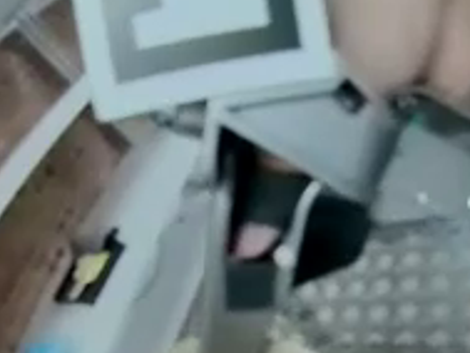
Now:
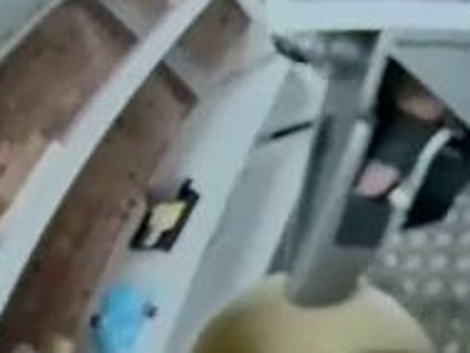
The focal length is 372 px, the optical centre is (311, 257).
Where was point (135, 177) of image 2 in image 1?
[64, 226]
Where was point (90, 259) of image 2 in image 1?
[16, 312]
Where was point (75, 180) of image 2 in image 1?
out of view
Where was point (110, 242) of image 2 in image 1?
[36, 294]
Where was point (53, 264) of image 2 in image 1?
out of view
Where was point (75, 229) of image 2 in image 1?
[0, 281]
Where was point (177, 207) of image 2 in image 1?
[101, 259]
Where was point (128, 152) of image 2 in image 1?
[58, 200]
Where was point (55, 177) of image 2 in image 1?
out of view
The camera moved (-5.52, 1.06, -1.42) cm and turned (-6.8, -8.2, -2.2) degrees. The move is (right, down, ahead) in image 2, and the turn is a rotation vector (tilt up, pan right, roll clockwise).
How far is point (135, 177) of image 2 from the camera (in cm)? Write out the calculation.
In image 1: (64, 226)
Lens distortion: too large to triangulate
Estimated depth ~ 154.1 cm
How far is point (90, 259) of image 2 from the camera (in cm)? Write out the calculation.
In image 1: (16, 312)
Lens distortion: too large to triangulate
Estimated depth ~ 137.1 cm
